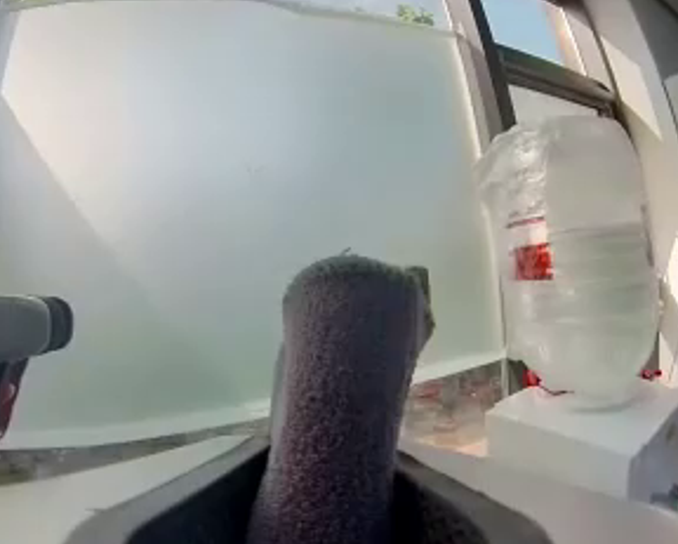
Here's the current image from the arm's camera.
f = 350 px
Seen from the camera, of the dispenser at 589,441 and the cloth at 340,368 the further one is the dispenser.
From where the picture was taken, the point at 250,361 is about 88 centimeters away.
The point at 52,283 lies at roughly 71 centimeters from the camera.
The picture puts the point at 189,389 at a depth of 82 centimeters.
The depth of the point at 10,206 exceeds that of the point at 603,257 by 22 centimeters.
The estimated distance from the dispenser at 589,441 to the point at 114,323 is 97 centimeters.
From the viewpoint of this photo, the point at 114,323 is 76 centimeters away.
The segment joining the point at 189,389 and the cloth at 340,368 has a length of 87 centimeters.
